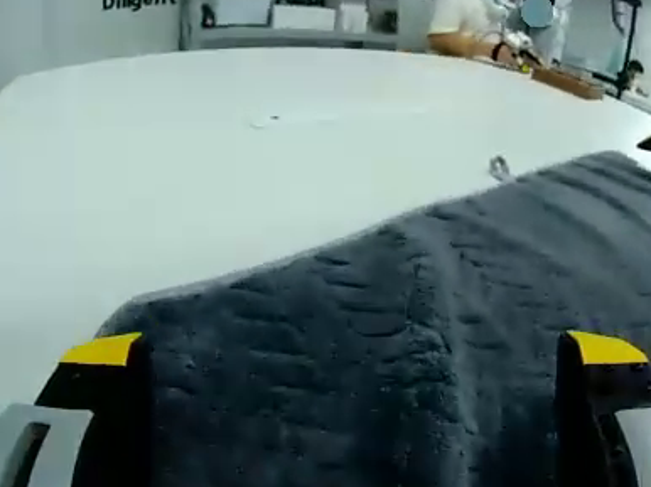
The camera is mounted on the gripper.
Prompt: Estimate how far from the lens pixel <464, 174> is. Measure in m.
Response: 0.313

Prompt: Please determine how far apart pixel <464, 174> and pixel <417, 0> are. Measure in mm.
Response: 1572

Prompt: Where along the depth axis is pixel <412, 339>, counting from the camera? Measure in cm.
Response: 15.1

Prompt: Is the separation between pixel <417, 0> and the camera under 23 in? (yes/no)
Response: No.

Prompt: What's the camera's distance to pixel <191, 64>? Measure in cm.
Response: 62.4

